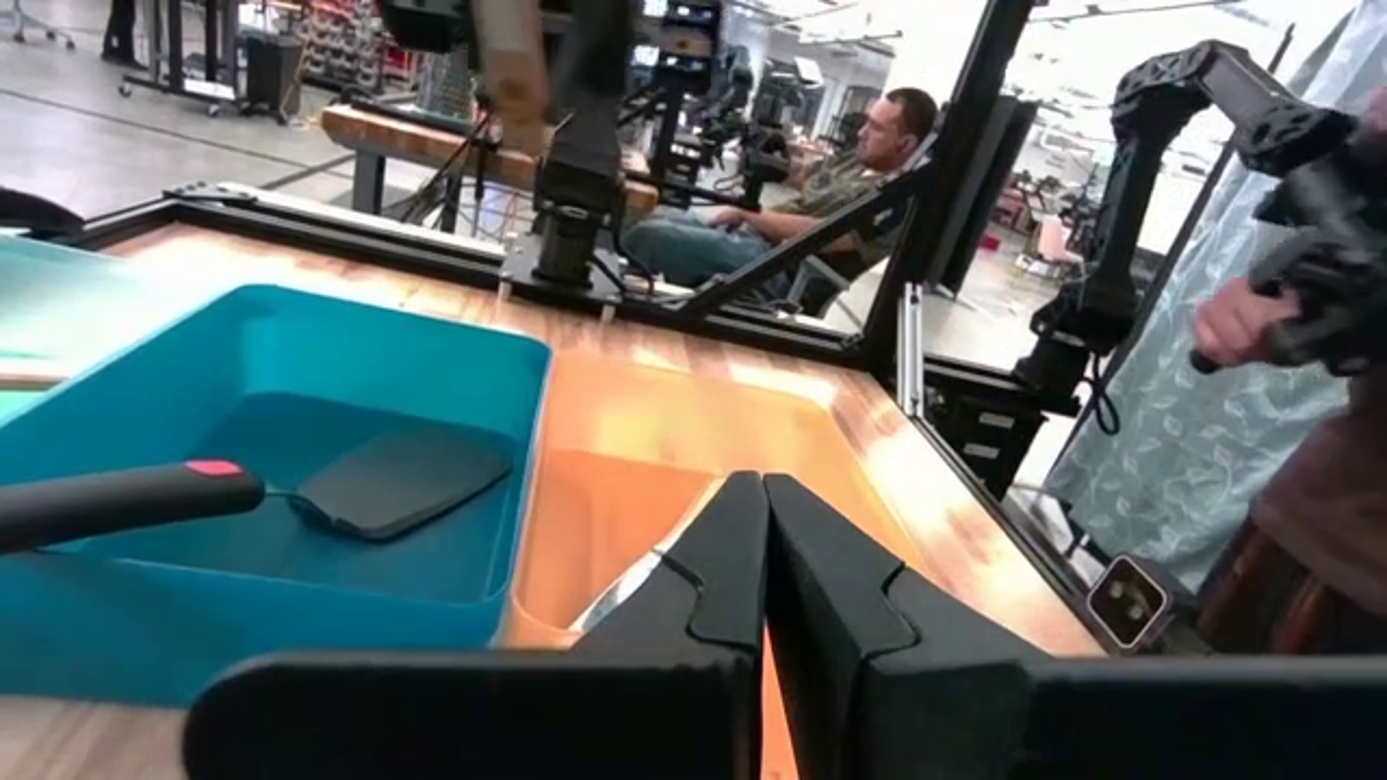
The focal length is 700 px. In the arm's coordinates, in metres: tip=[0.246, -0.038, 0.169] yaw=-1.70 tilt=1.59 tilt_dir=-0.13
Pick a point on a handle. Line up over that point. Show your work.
Handle: pixel (74, 508)
Where the gripper would land: below the image
Error right in the image ≈ -0.181 m
Error up in the image ≈ 0.092 m
Image right, in the arm's axes = (cos(yaw), sin(yaw)) = (cos(-1.70), sin(-1.70)) = (-0.129, -0.992)
Image up, in the arm's axes = (-sin(yaw), cos(yaw)) = (0.992, -0.129)
Move = error right * image right + error up * image up = -0.181 * (-0.129, -0.992) + 0.092 * (0.992, -0.129) = (0.115, 0.168) m
Goal = tip + move = (0.246, -0.038) + (0.115, 0.168) = (0.361, 0.130) m
Distance to move = sqrt(0.115^2 + 0.168^2) = 0.204 m
Lined up to begin with (within 0.02 m)? 0.204 >= 0.02, so no
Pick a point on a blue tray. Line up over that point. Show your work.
Blue tray: pixel (287, 371)
Where the gripper would land: below the image
Error right in the image ≈ -0.245 m
Error up in the image ≈ 0.332 m
Image right, in the arm's axes = (cos(yaw), sin(yaw)) = (cos(-1.70), sin(-1.70)) = (-0.129, -0.992)
Image up, in the arm's axes = (-sin(yaw), cos(yaw)) = (0.992, -0.129)
Move = error right * image right + error up * image up = -0.245 * (-0.129, -0.992) + 0.332 * (0.992, -0.129) = (0.361, 0.200) m
Goal = tip + move = (0.246, -0.038) + (0.361, 0.200) = (0.607, 0.162) m
Distance to move = sqrt(0.361^2 + 0.200^2) = 0.413 m
Lined up to begin with (within 0.02 m)? 0.413 >= 0.02, so no
